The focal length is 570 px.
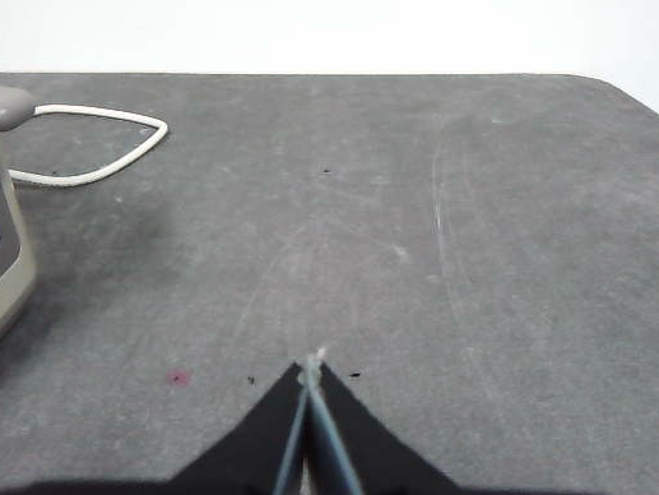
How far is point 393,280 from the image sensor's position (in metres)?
0.359

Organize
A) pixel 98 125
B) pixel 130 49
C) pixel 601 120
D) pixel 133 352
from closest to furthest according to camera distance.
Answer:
pixel 133 352 < pixel 98 125 < pixel 601 120 < pixel 130 49

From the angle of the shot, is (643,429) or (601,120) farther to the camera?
(601,120)

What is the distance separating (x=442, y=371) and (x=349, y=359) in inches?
1.88

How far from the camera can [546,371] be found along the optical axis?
0.295m

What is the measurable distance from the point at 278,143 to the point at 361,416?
1.492 feet

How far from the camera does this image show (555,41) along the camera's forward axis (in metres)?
0.717

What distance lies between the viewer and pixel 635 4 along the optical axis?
69.6 centimetres

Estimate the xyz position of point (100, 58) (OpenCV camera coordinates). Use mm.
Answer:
(-273, -225, 688)

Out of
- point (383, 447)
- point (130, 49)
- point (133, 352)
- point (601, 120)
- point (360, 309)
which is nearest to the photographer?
point (383, 447)

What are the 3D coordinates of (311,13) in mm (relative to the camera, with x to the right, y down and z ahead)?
(-21, -272, 678)

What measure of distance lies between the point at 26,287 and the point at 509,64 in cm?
62.9

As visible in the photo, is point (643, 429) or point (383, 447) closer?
point (383, 447)

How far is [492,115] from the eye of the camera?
61.5 centimetres

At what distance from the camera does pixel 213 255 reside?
373 mm

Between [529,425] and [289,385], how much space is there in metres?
0.191

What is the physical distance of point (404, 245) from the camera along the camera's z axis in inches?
15.48

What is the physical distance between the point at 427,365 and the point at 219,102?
427 millimetres

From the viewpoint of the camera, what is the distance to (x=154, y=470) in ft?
0.777

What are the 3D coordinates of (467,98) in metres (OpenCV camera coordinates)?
(0.155, -0.168, 0.658)

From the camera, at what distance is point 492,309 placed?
0.337 meters

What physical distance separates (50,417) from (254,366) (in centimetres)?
9.5
